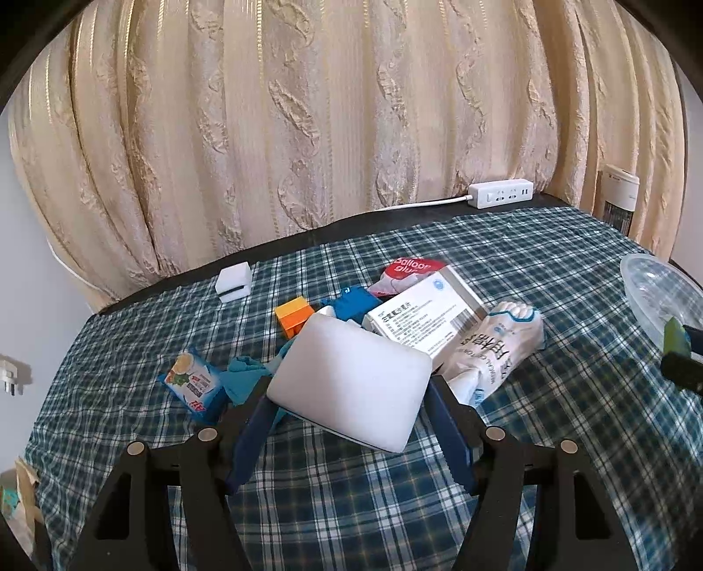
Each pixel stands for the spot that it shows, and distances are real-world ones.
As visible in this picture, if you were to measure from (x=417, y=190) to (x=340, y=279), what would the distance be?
0.870 feet

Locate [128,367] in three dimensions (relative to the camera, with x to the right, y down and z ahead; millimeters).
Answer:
(-298, 78, 263)

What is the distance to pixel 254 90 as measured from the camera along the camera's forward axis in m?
0.295

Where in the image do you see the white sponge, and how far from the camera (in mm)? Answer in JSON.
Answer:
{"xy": [352, 378], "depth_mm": 104}

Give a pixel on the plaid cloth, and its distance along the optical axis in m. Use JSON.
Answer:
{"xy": [352, 505], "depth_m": 0.134}

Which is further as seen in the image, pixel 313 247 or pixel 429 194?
pixel 429 194

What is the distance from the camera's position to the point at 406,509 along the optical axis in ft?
0.414

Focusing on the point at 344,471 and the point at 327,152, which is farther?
the point at 327,152

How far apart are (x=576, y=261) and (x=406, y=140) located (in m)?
0.335

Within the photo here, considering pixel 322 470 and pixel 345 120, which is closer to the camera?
pixel 322 470

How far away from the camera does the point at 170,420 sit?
199 millimetres

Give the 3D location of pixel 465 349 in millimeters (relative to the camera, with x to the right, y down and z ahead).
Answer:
(74, 27, 167)

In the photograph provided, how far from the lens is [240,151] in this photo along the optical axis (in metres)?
0.351

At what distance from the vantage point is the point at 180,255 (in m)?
0.427

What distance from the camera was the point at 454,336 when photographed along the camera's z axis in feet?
0.658

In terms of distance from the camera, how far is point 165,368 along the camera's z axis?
255mm

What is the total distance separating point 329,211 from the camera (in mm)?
461

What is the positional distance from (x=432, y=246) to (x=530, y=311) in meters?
0.212

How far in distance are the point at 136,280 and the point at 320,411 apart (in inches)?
20.99
